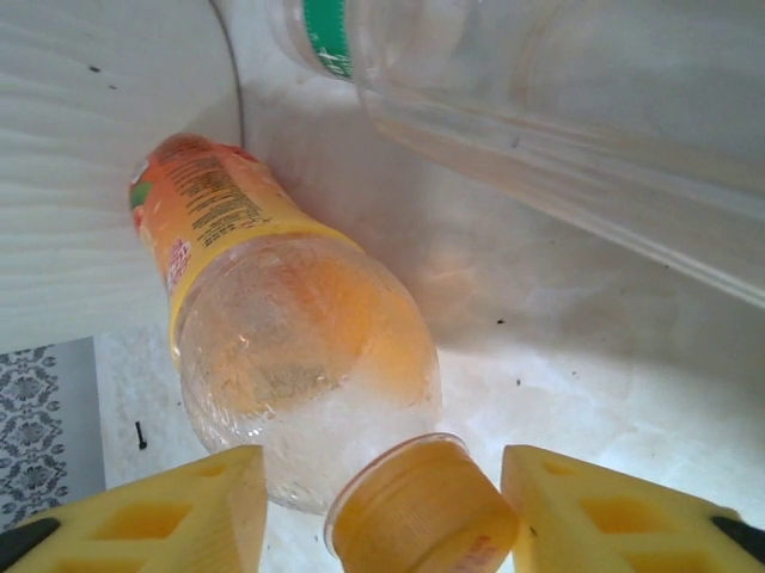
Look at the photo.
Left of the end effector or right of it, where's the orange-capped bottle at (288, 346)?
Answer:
left
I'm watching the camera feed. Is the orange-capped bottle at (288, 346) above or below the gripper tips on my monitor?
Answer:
above
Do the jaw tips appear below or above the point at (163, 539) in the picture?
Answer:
above
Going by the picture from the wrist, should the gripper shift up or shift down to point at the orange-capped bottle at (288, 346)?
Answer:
up
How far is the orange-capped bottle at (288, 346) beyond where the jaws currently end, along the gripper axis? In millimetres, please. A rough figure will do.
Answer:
13 mm
